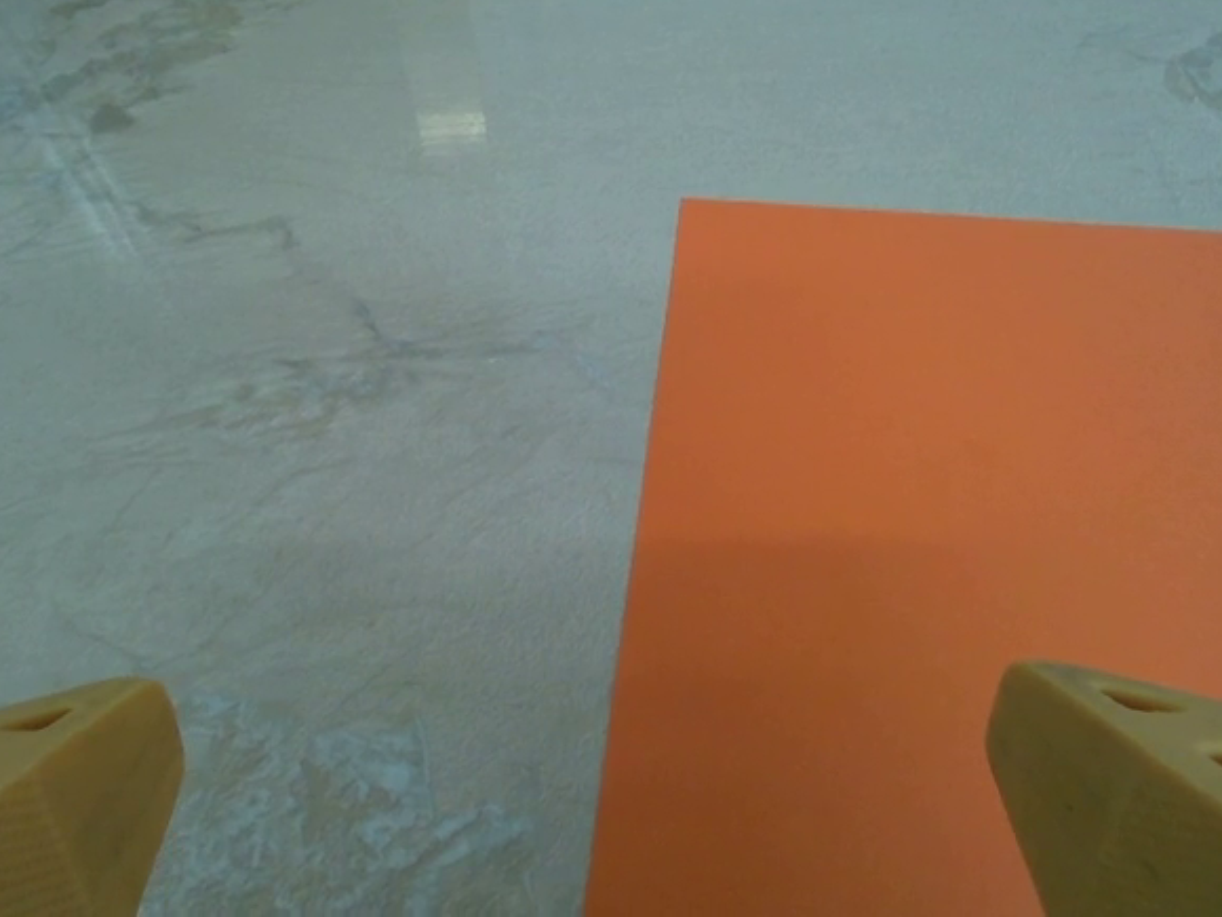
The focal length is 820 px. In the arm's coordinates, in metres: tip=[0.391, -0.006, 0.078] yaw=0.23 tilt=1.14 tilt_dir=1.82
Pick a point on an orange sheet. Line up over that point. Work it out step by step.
Orange sheet: pixel (949, 447)
Going straight down, the gripper lands at: (593, 832)
Error right in the image ≈ 0.082 m
Error up in the image ≈ 0.077 m
Image right, in the arm's axes = (cos(yaw), sin(yaw)) = (cos(0.23), sin(0.23)) = (0.974, 0.228)
Image up, in the arm's axes = (-sin(yaw), cos(yaw)) = (-0.228, 0.974)
Move = error right * image right + error up * image up = 0.082 * (0.974, 0.228) + 0.077 * (-0.228, 0.974) = (0.062, 0.094) m
Target = tip + move = (0.391, -0.006) + (0.062, 0.094) = (0.453, 0.088) m
Length of the move = sqrt(0.062^2 + 0.094^2) = 0.113 m
Lined up already (within 0.02 m)? 0.113 >= 0.02, so no
